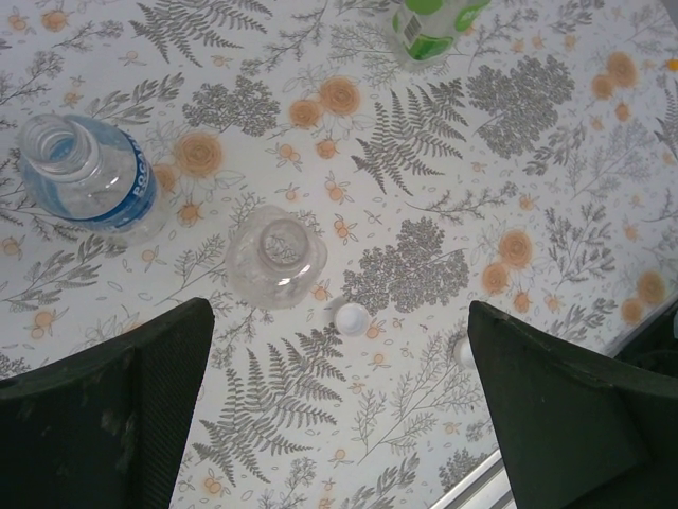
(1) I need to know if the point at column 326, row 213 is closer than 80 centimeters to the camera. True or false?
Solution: True
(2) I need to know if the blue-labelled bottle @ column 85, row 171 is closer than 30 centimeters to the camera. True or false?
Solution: True
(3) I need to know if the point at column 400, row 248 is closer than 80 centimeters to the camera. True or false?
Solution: True
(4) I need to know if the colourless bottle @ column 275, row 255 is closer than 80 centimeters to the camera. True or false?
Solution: True
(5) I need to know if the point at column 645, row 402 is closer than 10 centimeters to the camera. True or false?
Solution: True
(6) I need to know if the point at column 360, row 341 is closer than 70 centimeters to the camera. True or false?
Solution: True
